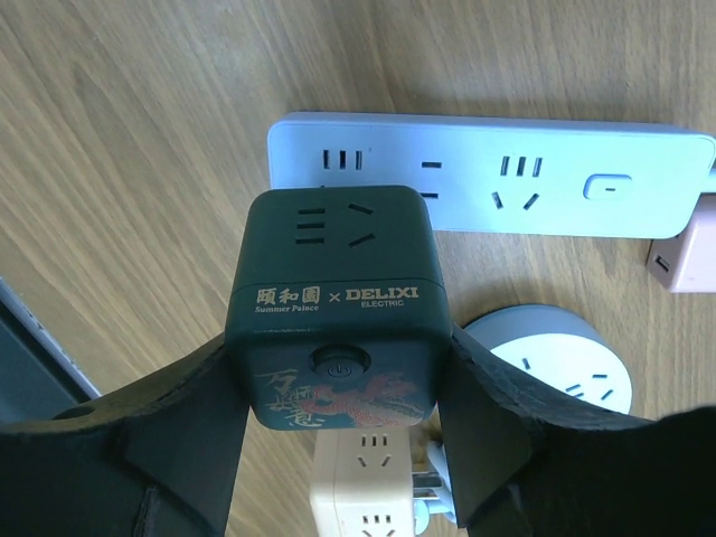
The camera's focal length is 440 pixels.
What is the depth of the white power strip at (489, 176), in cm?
17.8
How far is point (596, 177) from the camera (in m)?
0.17
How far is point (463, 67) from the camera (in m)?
0.18
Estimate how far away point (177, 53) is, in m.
0.18
